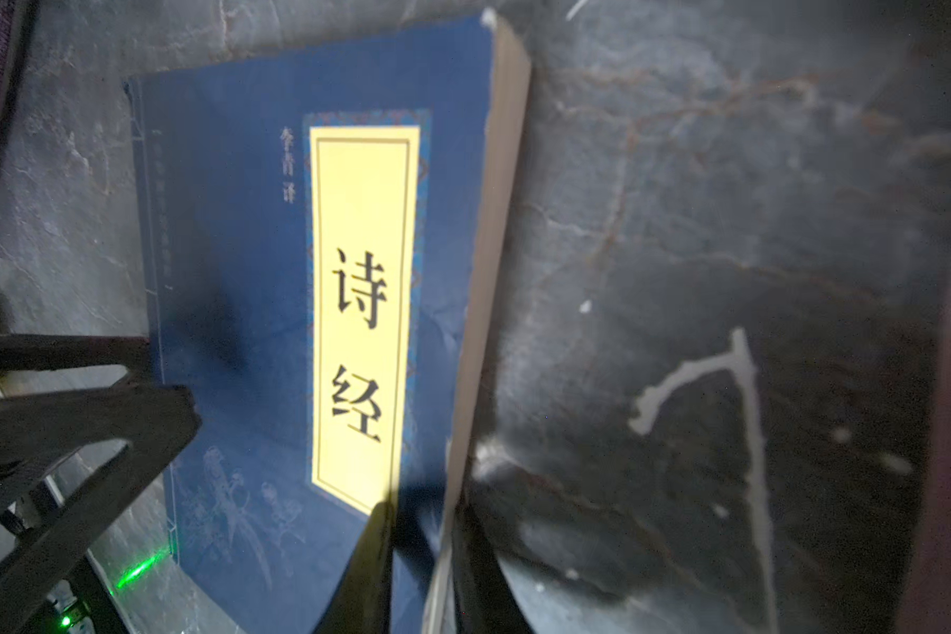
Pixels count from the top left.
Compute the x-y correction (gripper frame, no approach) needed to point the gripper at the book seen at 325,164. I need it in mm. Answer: Move 26 mm left and 80 mm up.
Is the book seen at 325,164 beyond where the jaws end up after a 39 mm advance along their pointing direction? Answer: Nope
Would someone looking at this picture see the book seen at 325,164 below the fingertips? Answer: Nope.
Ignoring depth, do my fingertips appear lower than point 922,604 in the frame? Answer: Nope.
